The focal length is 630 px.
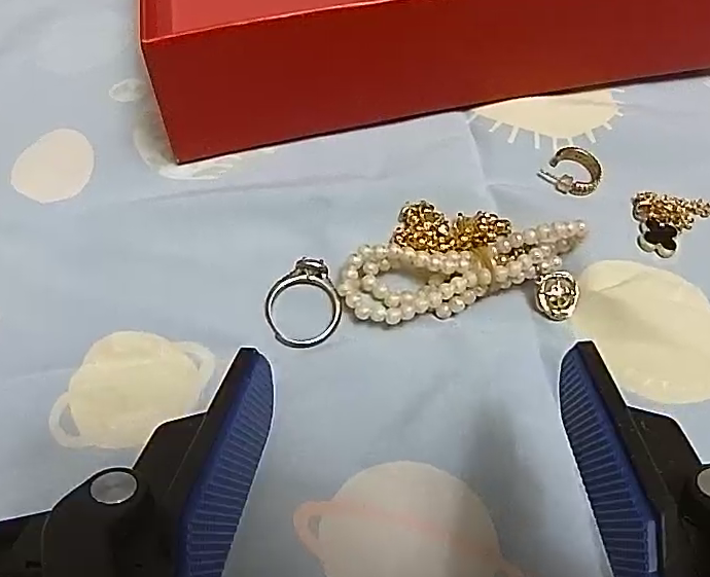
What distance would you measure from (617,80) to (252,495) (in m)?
0.191

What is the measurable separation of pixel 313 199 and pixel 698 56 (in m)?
0.162

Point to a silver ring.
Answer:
(304, 305)

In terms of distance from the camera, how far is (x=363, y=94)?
19.3 cm

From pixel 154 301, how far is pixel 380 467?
7.5cm

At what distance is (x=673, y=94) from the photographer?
0.725 feet

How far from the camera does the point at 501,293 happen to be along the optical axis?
175 mm

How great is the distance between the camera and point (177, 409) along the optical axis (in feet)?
0.510

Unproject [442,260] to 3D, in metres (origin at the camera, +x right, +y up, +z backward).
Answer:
(0.024, 0.007, -0.172)

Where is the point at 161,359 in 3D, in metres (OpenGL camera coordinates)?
(-0.051, -0.019, -0.162)

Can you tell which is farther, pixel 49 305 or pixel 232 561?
pixel 49 305

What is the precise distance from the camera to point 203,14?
9.34 inches

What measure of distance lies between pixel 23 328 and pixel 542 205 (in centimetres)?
16.0

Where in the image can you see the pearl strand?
(458,275)

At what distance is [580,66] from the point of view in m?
0.205

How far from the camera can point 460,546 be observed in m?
0.139

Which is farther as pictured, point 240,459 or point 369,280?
point 369,280

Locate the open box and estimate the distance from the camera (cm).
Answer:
[468, 38], 18.2 cm

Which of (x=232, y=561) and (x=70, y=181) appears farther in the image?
(x=70, y=181)

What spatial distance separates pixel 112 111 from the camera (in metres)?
0.208
